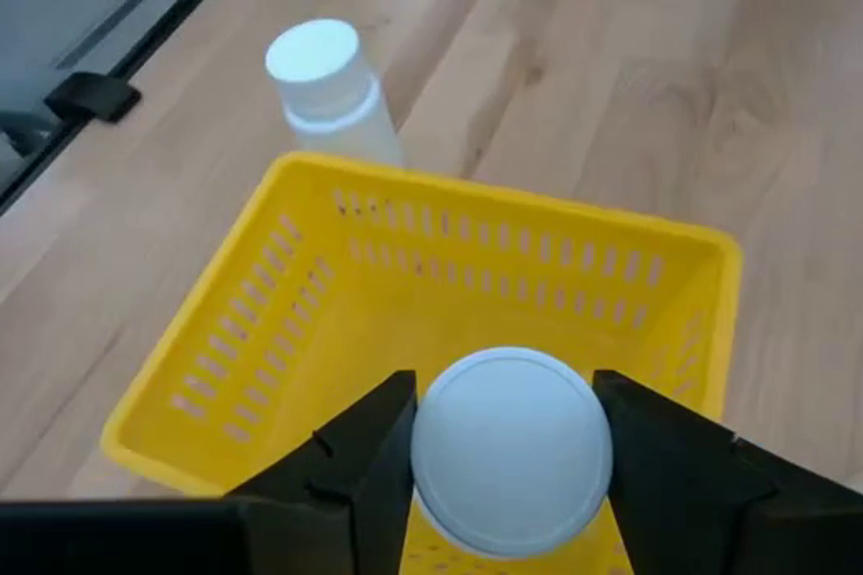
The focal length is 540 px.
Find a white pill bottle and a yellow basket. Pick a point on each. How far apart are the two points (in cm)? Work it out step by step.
White pill bottle: pixel (336, 109), depth ≈ 20.2 cm
Yellow basket: pixel (387, 270), depth ≈ 21.7 cm
Gap in the image plane ≈ 6.2 cm
Depth gap = 21.7 - 20.2 = 1.5 cm
Distance = √(gap in the image plane² + depth gap²) = √(6.2² + 1.5²) = 6.4 cm
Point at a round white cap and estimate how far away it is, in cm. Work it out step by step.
Location: (511, 448)
Edge pixels: (511, 347), (511, 557)
Span in pixels = 557 - 347 = 210 px
Physical span ≈ 3.7 cm
Depth = focal length · physical span / span in pixels = 540 · 3.7 / 210 = 9.5 cm
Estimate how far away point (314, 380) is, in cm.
20.8
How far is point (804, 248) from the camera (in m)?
0.208
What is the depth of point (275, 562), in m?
0.042
